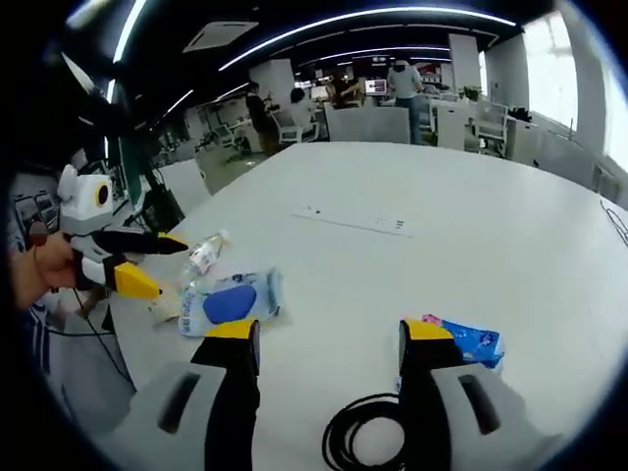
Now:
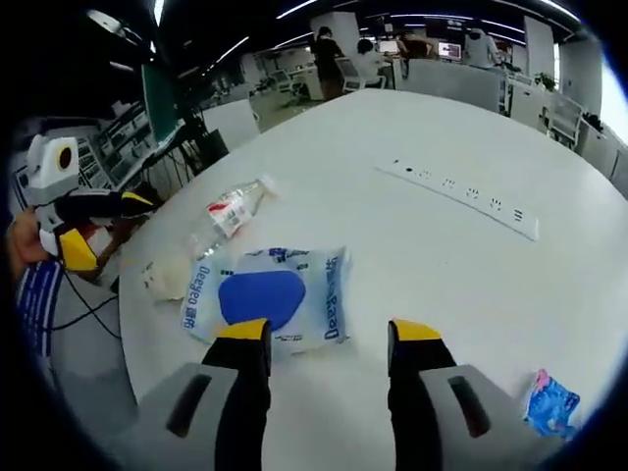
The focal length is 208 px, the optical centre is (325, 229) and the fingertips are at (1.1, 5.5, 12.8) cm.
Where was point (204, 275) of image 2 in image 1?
[191, 298]
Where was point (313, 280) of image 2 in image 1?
[260, 287]
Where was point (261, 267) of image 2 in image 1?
[228, 286]
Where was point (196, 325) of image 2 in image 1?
[192, 329]
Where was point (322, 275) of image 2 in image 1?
[265, 283]
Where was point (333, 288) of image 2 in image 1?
[270, 287]
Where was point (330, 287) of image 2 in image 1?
[269, 288]
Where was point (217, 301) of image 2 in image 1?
[203, 313]
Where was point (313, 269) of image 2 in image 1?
[260, 281]
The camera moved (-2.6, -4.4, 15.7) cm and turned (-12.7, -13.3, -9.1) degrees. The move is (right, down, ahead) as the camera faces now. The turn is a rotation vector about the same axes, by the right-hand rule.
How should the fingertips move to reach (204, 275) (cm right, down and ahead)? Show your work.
Same point in image 1: (191, 298)
Lens distortion: too large to triangulate
Estimated depth ≈ 24.0 cm
Right of the camera ≈ -16.2 cm
Down from the camera ≈ 6.2 cm
Offset = (right, down, depth) - fingertips = (-16.2, 6.2, 24.0) - (1.1, 5.5, 12.8) = (-17.3, 0.7, 11.2) cm
Between the fingers? no
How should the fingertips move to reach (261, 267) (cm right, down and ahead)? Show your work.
Same point in image 1: (228, 286)
Lens distortion: too large to triangulate
Estimated depth ≈ 24.0 cm
Right of the camera ≈ -7.7 cm
Down from the camera ≈ 4.6 cm
Offset = (right, down, depth) - fingertips = (-7.7, 4.6, 24.0) - (1.1, 5.5, 12.8) = (-8.8, -0.9, 11.2) cm
Between the fingers? no
